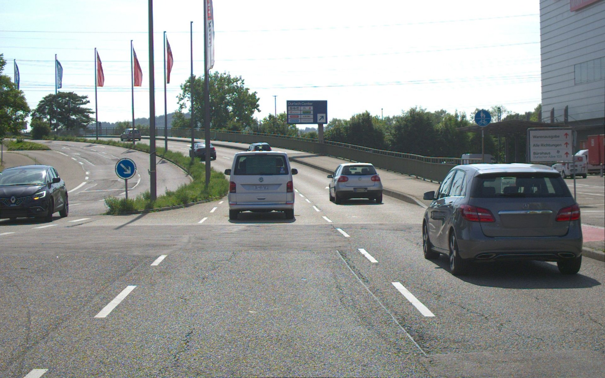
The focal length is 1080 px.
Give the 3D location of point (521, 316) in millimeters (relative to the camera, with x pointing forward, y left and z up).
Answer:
(10783, -2208, -1302)

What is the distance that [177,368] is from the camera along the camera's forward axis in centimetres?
802

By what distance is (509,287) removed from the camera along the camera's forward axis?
13.2m

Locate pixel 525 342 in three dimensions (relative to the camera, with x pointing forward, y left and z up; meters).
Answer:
(9.23, -1.92, -1.34)

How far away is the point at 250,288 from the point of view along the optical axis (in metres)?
13.2

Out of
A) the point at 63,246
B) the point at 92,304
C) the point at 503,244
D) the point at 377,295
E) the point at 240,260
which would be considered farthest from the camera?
the point at 63,246

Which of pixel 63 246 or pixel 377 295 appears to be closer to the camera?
pixel 377 295

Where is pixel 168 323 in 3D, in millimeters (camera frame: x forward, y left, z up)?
(10281, 1256, -1308)

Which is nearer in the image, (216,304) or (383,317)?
(383,317)

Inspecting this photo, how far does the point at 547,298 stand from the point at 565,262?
2202mm

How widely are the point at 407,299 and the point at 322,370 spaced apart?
4.35m

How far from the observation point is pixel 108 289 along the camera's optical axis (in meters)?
13.1

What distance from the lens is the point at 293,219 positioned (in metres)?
27.5

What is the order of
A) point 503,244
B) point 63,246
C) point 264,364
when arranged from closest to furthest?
point 264,364, point 503,244, point 63,246

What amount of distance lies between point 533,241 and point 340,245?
628cm

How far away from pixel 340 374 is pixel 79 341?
8.37 ft

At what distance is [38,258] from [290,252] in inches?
162

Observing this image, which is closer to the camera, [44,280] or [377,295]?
[377,295]

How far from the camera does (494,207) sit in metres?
13.9

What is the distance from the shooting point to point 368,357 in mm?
8520

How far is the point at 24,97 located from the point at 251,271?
56.2 metres

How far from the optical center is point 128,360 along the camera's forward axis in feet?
27.1

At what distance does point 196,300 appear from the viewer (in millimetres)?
12075
